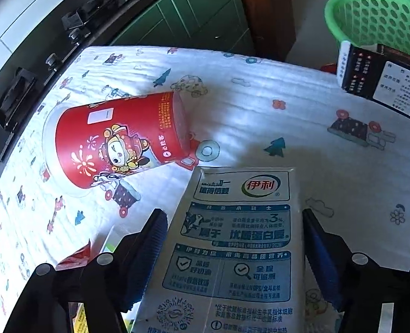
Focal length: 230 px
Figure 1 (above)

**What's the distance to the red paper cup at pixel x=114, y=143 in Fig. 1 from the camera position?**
Roughly 16.3cm.

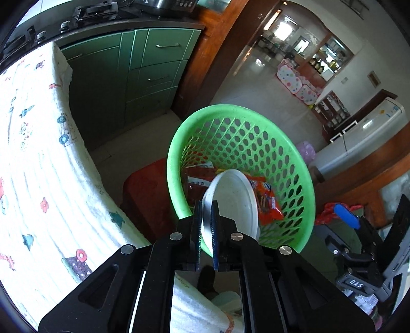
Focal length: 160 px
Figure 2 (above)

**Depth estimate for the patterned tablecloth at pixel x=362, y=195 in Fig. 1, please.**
Roughly 13.6cm.

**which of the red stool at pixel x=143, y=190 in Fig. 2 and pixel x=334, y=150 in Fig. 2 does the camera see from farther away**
Pixel x=334, y=150 in Fig. 2.

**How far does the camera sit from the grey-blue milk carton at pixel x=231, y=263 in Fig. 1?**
Roughly 9.3cm.

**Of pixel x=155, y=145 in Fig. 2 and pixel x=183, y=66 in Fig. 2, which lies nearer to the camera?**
Pixel x=183, y=66 in Fig. 2.

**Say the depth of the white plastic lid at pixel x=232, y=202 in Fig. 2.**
Roughly 14.8cm.

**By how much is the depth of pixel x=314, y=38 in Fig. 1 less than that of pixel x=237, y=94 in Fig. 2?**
57.7cm.

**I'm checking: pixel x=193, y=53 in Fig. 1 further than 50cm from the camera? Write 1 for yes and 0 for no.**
0

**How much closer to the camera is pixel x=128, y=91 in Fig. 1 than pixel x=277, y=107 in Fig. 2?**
184.7cm.

